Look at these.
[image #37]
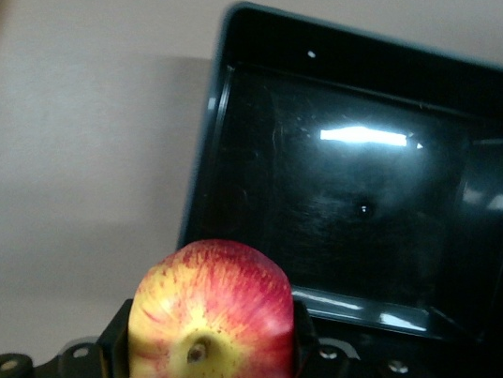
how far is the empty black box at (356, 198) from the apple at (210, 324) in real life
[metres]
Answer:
About 0.250 meters.
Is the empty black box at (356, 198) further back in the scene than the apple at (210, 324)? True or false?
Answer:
True.
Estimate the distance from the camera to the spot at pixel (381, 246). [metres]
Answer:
About 0.350 meters.
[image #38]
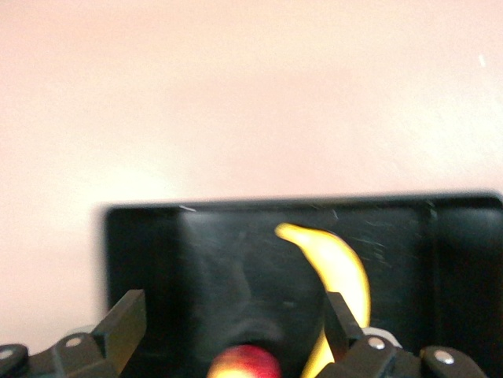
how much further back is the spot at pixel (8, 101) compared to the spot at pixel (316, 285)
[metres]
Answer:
About 0.067 meters.
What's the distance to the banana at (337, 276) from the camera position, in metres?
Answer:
About 0.303 meters.
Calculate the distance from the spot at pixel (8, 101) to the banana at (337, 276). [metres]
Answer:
About 0.458 meters.
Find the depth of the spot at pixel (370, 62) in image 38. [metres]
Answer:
About 0.318 meters.
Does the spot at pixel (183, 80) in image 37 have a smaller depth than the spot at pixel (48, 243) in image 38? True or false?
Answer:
True.
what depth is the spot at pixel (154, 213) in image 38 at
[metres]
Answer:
About 0.347 meters.
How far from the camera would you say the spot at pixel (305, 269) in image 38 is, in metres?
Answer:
About 0.327 meters.
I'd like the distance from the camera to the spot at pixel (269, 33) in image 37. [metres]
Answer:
About 0.258 meters.
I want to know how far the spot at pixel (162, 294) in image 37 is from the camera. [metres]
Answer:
About 0.126 meters.
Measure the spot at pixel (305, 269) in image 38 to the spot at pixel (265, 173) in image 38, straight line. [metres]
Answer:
About 0.111 meters.
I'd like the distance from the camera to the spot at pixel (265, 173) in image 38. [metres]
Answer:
About 0.336 meters.
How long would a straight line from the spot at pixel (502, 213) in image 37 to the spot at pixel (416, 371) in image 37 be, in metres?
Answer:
About 0.322 meters.
